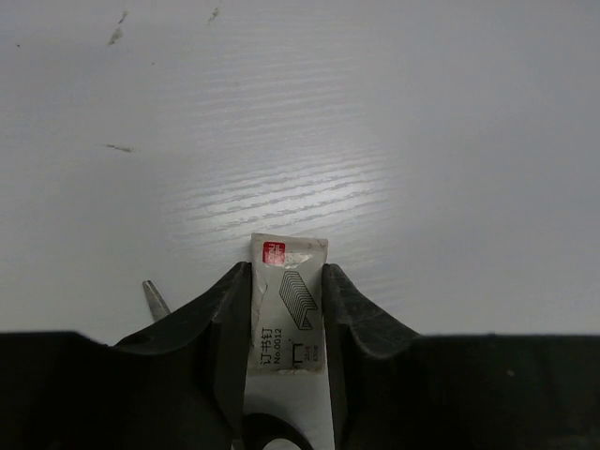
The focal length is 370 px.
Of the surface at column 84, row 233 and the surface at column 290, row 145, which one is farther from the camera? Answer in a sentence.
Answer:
The surface at column 290, row 145 is further.
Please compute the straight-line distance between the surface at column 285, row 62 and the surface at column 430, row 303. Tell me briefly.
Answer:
Best guess: 12.9 cm.
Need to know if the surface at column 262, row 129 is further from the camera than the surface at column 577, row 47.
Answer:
no
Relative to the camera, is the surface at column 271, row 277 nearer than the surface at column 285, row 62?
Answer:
yes
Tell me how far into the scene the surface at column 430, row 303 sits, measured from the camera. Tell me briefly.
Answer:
Somewhere near 16.6 cm.
